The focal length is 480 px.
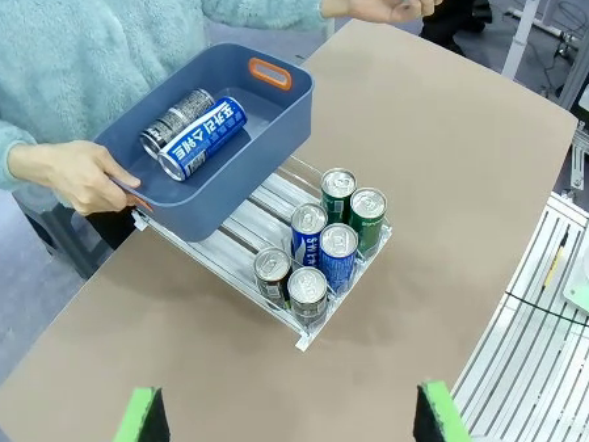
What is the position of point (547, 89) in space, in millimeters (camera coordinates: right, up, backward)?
(1336, 708, -2190)

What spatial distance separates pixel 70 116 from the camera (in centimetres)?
66.9

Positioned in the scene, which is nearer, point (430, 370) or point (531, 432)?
point (430, 370)

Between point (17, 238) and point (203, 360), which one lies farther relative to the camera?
point (17, 238)

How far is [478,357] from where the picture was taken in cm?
79.9

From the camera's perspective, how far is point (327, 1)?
0.668 m

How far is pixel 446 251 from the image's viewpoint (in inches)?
30.23

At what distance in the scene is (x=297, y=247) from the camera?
0.678 metres

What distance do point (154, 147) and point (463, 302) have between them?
531 mm

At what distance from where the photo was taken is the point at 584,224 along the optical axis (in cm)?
93.1

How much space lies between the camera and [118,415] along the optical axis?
0.648m

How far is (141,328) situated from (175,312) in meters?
0.063

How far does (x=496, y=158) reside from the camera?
2.834 feet

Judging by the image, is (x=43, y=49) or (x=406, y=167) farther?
(x=406, y=167)

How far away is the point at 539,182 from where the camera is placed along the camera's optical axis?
0.831 m

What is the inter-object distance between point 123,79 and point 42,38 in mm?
153

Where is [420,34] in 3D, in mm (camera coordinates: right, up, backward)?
(672, 1002, -2339)

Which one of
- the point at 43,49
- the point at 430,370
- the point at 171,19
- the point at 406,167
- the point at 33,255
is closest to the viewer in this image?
the point at 43,49

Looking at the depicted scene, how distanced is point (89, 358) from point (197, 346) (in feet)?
0.609

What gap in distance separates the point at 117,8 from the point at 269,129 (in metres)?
0.323

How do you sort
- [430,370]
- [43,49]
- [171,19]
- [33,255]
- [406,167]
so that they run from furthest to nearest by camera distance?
[33,255]
[406,167]
[171,19]
[430,370]
[43,49]

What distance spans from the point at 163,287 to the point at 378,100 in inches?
22.23

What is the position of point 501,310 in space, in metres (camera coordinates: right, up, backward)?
(0.400, -0.168, -0.838)
